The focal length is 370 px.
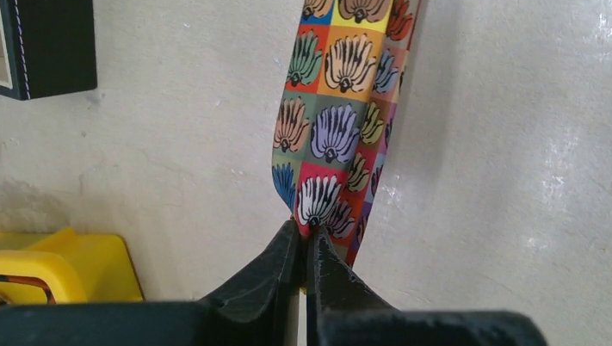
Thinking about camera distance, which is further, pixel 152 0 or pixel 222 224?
pixel 222 224

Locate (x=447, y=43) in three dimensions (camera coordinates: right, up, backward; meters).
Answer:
(0.066, 0.061, -0.169)

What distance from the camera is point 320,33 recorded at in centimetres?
12.6

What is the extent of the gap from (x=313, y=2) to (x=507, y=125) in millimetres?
111

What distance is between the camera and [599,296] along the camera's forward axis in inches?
7.33

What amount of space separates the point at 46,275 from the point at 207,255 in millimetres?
94

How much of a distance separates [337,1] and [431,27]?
2.69 inches

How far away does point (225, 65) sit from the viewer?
211 millimetres

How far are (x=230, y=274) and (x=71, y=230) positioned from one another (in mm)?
127

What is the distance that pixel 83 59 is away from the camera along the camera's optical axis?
0.232 meters

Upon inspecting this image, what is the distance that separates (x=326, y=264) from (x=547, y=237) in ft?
0.485

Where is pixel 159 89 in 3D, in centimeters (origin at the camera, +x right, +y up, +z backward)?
(-9.0, 5.2, -23.1)

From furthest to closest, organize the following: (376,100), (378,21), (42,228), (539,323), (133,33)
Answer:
1. (42,228)
2. (133,33)
3. (539,323)
4. (376,100)
5. (378,21)

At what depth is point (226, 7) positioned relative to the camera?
0.654 ft

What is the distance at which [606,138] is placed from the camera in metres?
0.161

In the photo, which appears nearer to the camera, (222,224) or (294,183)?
(294,183)

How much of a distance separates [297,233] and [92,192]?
0.219 m

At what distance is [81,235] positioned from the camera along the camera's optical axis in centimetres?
29.0

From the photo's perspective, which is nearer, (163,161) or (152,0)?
(152,0)

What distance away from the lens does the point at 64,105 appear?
0.261 meters

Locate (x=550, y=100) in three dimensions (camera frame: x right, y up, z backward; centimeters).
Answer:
(11.2, 3.3, -16.3)

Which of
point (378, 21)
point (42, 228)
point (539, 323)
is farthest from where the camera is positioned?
point (42, 228)

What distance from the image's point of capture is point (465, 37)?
16.6 cm
